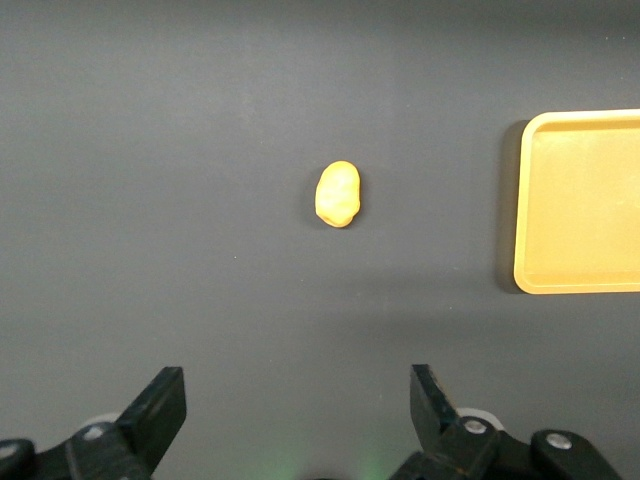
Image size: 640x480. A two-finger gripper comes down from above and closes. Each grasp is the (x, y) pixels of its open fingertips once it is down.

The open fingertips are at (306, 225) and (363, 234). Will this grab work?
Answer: No

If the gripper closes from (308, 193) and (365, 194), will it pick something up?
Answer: Yes

